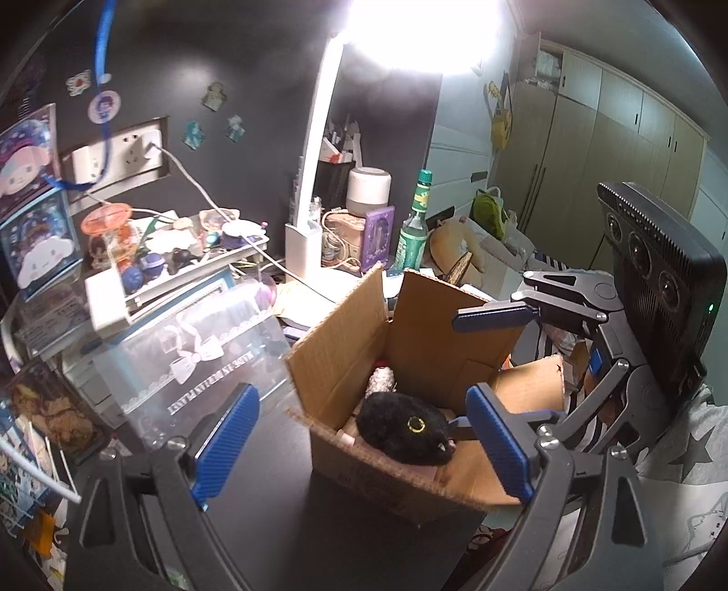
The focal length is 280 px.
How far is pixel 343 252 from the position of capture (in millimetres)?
578

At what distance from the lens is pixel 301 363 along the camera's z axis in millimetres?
180

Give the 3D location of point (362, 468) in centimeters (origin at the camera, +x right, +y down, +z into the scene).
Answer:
(0.0, 12.2, 18.7)

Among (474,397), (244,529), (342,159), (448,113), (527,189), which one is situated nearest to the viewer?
(474,397)

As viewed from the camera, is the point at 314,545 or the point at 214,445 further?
the point at 314,545

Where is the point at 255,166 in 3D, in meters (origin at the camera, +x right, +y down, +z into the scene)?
(-0.202, -0.265, 0.447)

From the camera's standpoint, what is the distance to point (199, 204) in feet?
1.30

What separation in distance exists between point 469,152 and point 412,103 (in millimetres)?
880

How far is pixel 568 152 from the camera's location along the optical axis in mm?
1677

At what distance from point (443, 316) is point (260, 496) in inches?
10.74

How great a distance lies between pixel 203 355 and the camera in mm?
271

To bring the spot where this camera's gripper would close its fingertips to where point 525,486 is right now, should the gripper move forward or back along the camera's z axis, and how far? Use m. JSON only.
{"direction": "back", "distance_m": 0.071}

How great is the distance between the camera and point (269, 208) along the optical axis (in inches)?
20.73

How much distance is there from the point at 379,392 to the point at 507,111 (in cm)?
245.5

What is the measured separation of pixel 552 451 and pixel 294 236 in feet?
1.43

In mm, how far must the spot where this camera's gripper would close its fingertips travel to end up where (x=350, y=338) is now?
110

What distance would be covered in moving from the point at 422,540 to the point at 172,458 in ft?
0.91

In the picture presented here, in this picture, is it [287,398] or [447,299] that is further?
[287,398]

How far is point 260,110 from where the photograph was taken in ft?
1.28

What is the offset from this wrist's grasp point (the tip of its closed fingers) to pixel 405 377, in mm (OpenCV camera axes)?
(53, 52, 208)

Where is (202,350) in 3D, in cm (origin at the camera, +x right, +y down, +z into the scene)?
(-17.8, 4.8, 27.1)

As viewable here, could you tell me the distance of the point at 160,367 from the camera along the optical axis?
9.09 inches

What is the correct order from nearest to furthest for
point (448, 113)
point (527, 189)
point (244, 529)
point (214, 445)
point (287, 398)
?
point (214, 445), point (244, 529), point (287, 398), point (448, 113), point (527, 189)

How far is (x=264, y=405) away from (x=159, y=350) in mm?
145

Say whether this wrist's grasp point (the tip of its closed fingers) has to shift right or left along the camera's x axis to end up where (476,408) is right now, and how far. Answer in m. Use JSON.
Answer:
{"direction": "right", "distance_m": 0.048}

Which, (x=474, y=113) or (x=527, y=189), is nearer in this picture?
(x=474, y=113)

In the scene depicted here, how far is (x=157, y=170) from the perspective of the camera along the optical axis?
1.006 feet
